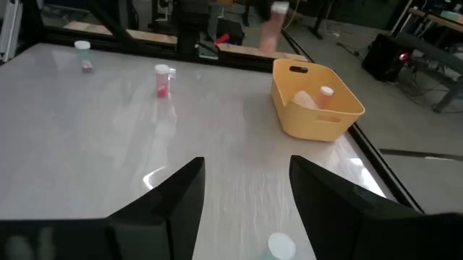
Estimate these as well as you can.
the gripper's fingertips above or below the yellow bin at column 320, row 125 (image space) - Below.
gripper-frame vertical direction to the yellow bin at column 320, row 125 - Down.
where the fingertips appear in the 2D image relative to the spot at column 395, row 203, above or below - Above.
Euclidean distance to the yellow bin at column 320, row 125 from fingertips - 342 mm.
